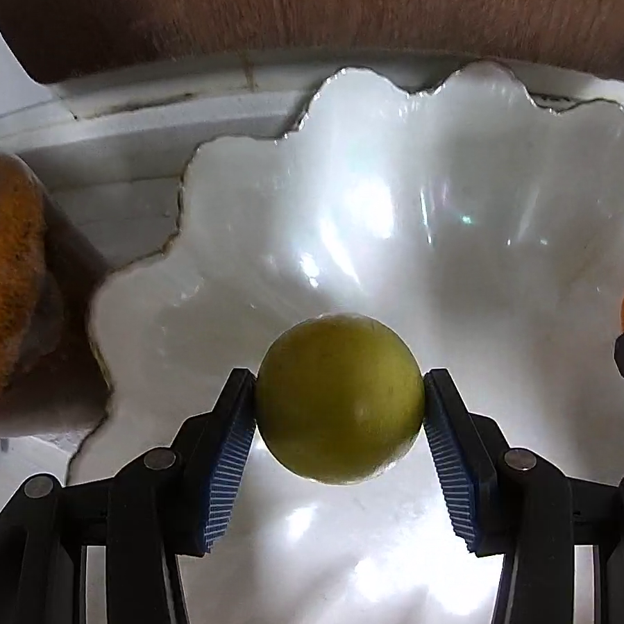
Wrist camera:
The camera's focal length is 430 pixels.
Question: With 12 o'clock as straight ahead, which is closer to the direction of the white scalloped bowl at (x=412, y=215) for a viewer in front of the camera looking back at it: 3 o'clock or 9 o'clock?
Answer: 9 o'clock.

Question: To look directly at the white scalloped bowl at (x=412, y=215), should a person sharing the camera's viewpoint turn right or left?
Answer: Right.

